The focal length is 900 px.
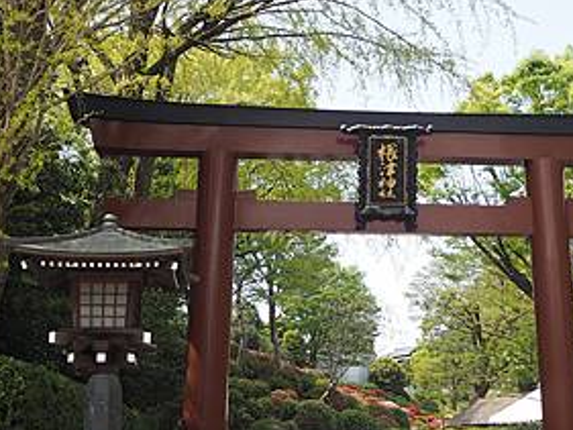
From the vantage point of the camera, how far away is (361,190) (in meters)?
12.4

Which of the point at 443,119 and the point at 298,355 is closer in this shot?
the point at 443,119

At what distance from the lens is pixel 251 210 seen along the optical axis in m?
12.6

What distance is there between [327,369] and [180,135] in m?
36.5

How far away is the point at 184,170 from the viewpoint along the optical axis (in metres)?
17.4

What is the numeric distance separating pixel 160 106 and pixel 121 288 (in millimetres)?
4232

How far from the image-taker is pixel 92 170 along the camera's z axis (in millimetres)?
16551

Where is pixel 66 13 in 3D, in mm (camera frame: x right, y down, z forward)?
(-2103, -1928, 8818)

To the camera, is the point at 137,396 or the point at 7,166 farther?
the point at 137,396

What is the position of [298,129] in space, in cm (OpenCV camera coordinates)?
(18, -120, 1270)

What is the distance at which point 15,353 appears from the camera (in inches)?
531

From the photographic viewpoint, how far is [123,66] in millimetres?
9898

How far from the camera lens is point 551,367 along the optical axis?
12.1 meters

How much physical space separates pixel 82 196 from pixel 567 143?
8160mm

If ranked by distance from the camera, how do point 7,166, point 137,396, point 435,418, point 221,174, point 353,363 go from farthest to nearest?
1. point 353,363
2. point 435,418
3. point 137,396
4. point 221,174
5. point 7,166

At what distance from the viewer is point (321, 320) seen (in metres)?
45.2

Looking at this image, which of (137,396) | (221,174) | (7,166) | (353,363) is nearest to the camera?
(7,166)

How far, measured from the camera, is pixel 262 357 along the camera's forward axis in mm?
40618

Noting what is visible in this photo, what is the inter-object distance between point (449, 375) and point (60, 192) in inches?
1010

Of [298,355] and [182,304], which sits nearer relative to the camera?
[182,304]

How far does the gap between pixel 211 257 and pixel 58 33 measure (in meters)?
4.20

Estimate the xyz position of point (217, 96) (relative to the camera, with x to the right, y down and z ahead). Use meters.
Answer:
(-1.29, -2.21, 17.08)

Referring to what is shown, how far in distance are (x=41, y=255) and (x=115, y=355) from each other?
1.16 meters
